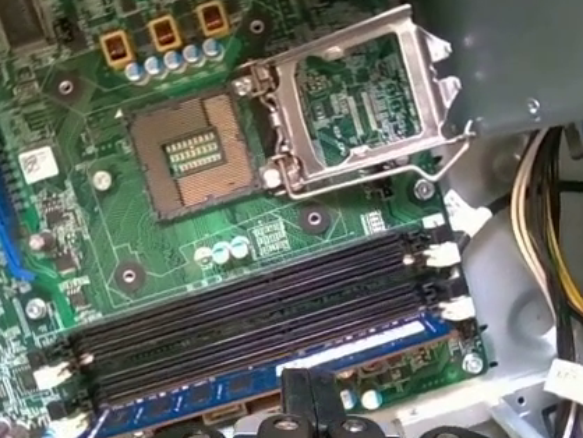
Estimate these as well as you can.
* **the ram located at (268, 375) distance from point (296, 246) (centimetres):** 5
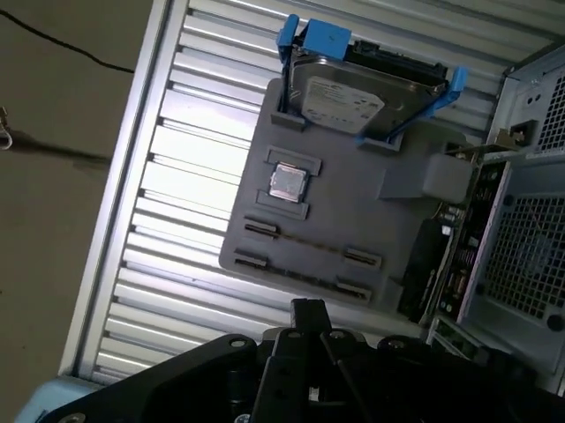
* **the grey tray located at (353, 203) distance from point (116, 233) (centimetres):** 25
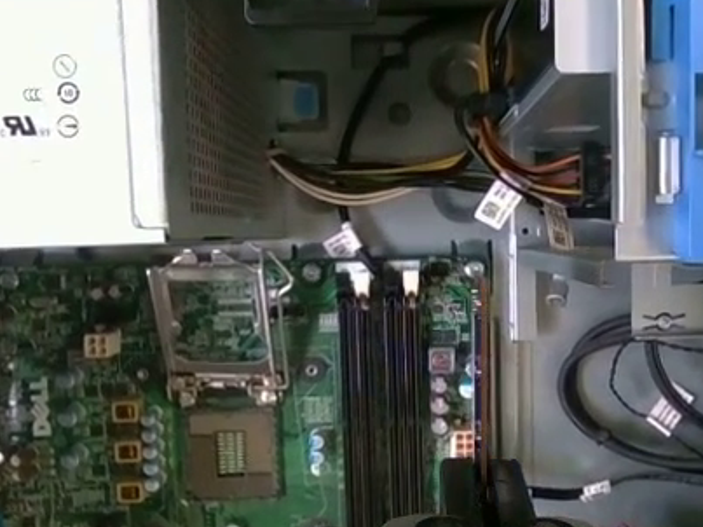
* **the ram located at (477, 381) distance from point (604, 180) (centimetres):** 10
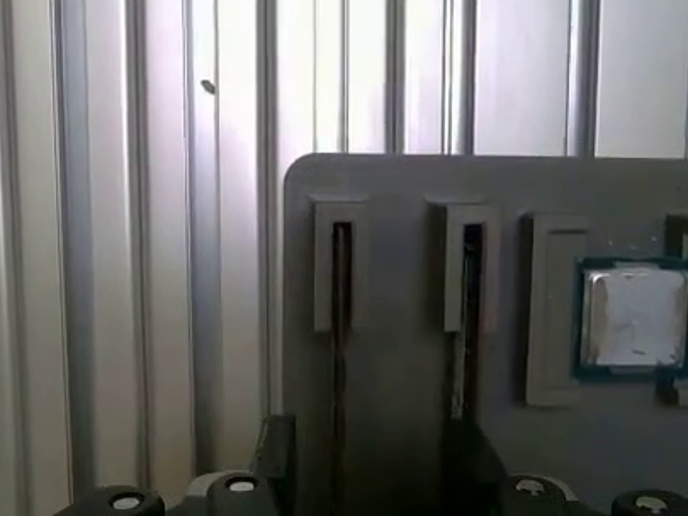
* **the ram located at (337, 348) distance from point (675, 308) (centimetres):** 10
